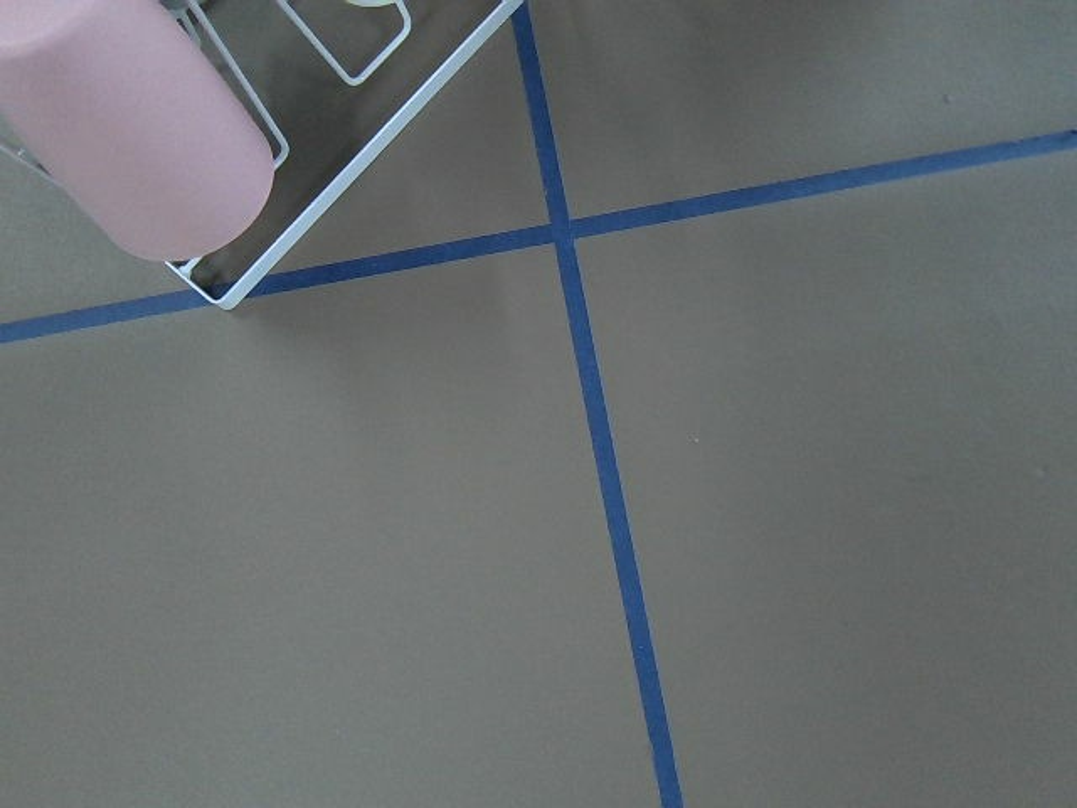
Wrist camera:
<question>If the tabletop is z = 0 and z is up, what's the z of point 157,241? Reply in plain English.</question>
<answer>Measured up from the tabletop, point 157,241 is at 8 cm.</answer>
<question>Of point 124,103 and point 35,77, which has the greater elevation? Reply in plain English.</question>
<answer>The one that's higher is point 35,77.</answer>
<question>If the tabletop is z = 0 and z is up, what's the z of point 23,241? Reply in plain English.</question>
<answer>Measured up from the tabletop, point 23,241 is at 0 cm.</answer>
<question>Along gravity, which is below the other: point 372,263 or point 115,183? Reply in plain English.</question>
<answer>The one that's lower is point 372,263.</answer>
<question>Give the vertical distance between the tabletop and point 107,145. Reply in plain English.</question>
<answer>Relative to the tabletop, the height of point 107,145 is 13 cm.</answer>
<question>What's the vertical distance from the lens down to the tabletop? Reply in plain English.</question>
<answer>The camera is 39 cm above the tabletop.</answer>
